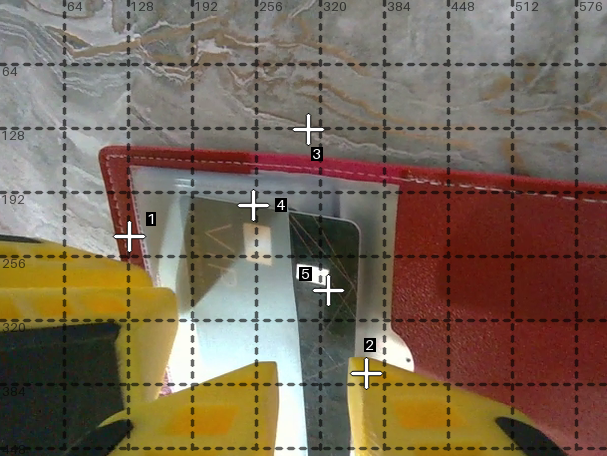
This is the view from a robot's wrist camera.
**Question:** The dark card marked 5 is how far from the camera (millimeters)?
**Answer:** 105

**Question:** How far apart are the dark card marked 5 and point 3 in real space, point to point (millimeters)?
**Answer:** 43

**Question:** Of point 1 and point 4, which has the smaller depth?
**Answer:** point 4

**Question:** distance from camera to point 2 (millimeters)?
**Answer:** 80

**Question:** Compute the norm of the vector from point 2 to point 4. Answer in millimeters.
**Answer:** 53

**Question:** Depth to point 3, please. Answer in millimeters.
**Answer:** 99

